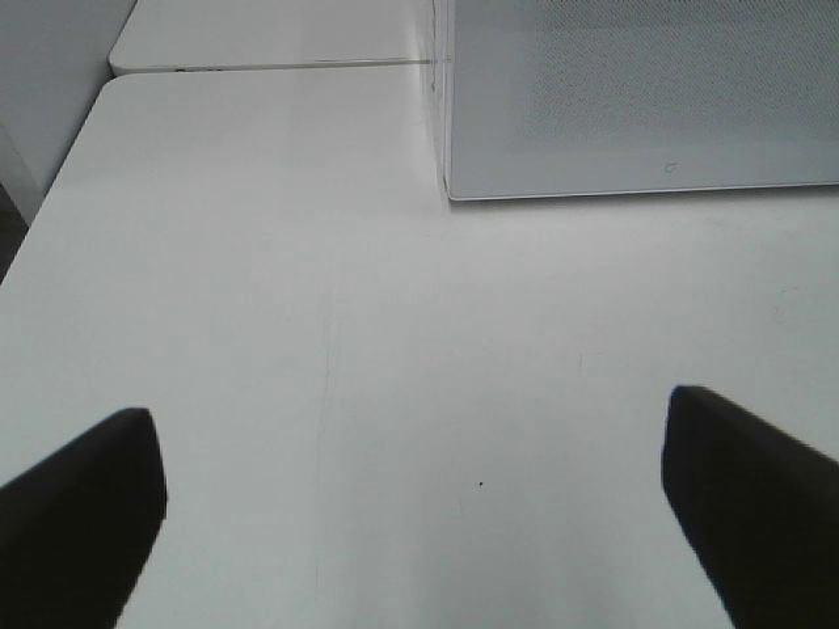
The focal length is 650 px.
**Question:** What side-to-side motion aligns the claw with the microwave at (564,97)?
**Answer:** 10.9 cm to the right to line up with the microwave at (564,97).

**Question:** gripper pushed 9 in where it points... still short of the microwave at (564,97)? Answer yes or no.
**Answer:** yes

